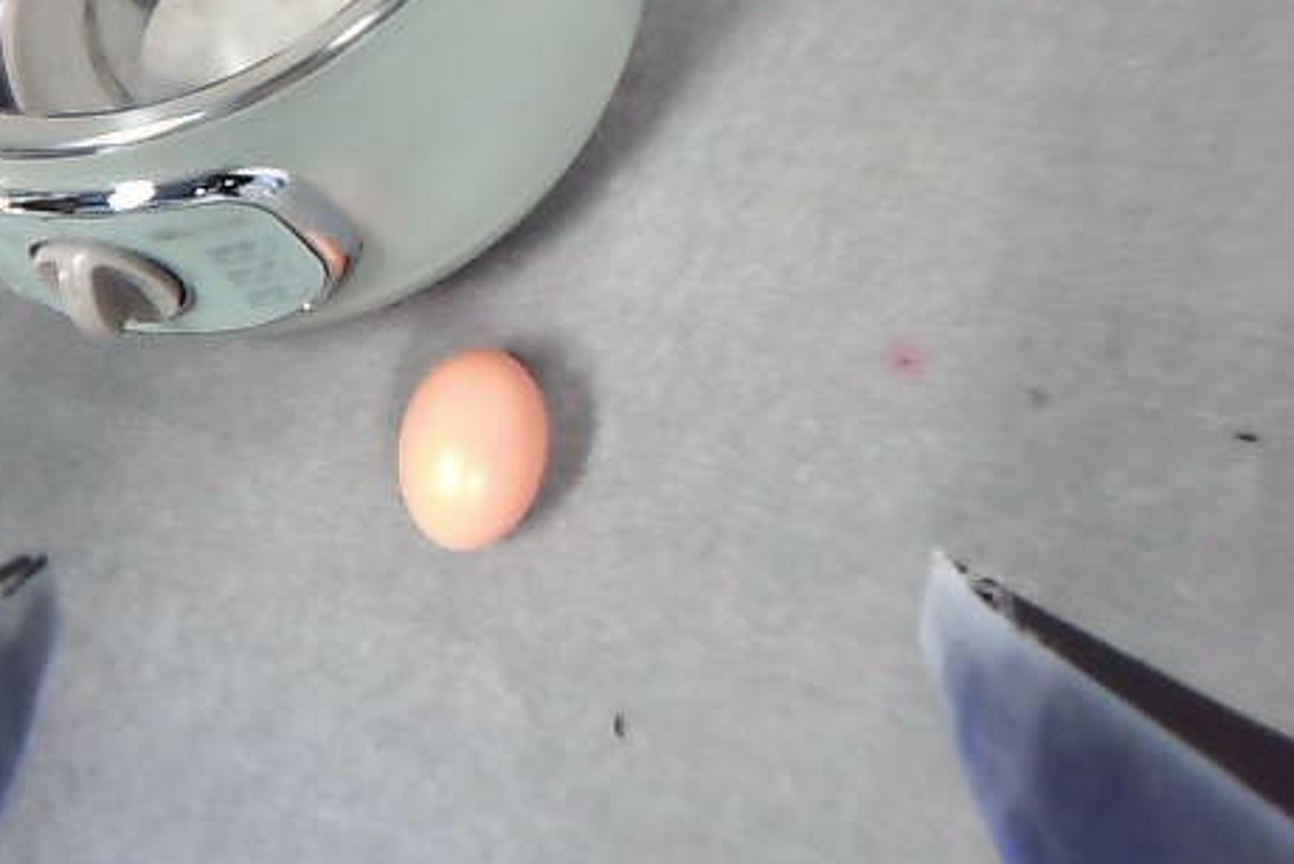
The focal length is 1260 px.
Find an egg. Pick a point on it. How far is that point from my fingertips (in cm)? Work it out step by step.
Where the fingertips would meet: at (519, 590), depth ≈ 13.4 cm
Egg: at (473, 448), depth ≈ 35.1 cm
Forward = object depth - fingertip depth = 35.1 - 13.4 = 21.7 cm
Right of the fingertips ≈ -1.3 cm
Down from the fingertips ≈ 0.3 cm
Straight-line distance = sqrt(forward^2 + right^2 + down^2) = sqrt(21.7^2 + (-1.3)^2 + 0.3^2) = 21.7 cm
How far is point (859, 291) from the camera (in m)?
0.378
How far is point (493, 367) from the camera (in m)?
0.364
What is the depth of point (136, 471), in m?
0.414
